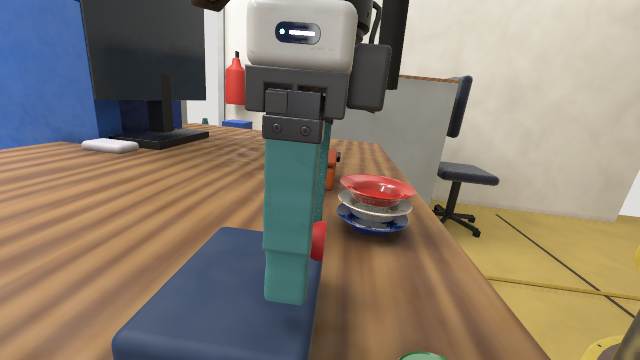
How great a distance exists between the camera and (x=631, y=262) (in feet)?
7.301

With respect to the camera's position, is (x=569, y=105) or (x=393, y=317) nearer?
(x=393, y=317)

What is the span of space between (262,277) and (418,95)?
76.14 inches

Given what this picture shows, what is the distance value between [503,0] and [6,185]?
366.7 centimetres

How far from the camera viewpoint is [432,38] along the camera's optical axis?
9.070 feet

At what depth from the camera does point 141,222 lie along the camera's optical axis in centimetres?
35.5

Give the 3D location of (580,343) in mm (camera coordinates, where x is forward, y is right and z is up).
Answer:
(1340, 1328, -833)

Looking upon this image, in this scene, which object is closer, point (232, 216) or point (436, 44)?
point (232, 216)

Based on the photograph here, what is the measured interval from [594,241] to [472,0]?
265.9 centimetres

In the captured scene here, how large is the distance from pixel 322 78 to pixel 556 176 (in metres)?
4.014

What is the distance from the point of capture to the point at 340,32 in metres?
0.108

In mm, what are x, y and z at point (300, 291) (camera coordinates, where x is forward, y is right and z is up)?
(149, -11, -63)

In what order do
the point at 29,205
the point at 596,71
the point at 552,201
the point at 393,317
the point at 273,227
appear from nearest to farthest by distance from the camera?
the point at 273,227 → the point at 393,317 → the point at 29,205 → the point at 596,71 → the point at 552,201

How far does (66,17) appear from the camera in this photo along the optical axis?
0.631m

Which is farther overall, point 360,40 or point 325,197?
point 325,197

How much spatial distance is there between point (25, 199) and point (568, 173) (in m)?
4.220

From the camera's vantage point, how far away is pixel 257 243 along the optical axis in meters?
0.242

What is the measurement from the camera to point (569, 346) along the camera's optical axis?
4.315 feet

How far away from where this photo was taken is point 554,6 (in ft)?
8.503

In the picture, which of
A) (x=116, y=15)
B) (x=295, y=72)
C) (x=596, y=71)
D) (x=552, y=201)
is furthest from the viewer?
(x=552, y=201)

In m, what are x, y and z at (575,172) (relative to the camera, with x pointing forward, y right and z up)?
(3.016, 2.930, 0.086)

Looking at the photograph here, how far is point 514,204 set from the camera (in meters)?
3.184

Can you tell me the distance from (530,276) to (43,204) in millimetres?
2501
